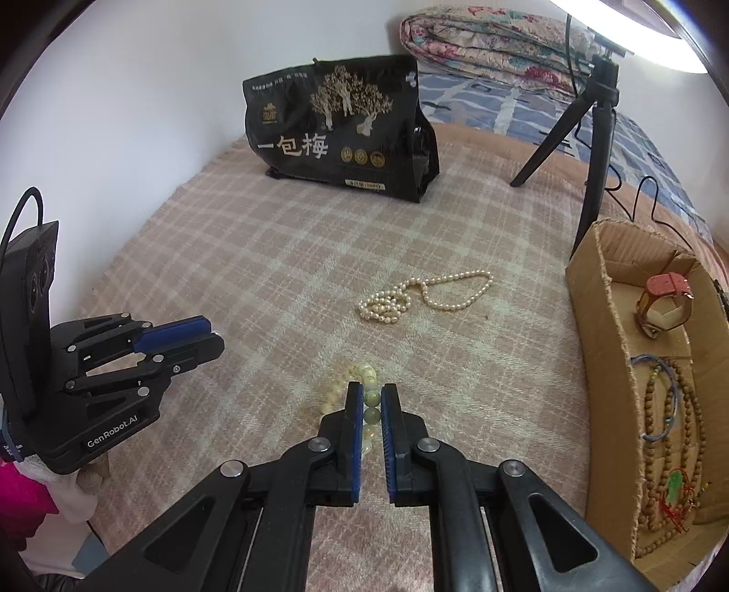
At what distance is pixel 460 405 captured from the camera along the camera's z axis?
162 millimetres

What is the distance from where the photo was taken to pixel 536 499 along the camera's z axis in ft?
0.156

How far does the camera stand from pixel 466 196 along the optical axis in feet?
0.868

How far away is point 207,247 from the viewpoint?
0.921ft

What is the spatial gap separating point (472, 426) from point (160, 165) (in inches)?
22.77

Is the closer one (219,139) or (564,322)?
(564,322)

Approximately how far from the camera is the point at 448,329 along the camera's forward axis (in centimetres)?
19.1

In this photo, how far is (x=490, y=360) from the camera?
17.5 cm

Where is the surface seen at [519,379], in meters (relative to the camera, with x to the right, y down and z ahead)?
(0.102, 0.042, 0.164)

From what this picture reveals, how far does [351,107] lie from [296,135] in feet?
0.284

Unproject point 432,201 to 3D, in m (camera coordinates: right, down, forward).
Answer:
(0.067, -0.119, 0.266)

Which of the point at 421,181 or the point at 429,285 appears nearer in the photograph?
the point at 429,285

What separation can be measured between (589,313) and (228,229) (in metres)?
0.363

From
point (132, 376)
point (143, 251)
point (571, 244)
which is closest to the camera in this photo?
point (132, 376)

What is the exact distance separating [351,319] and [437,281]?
0.072 metres

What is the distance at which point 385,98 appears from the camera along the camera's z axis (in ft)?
0.639

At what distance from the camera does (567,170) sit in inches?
11.15
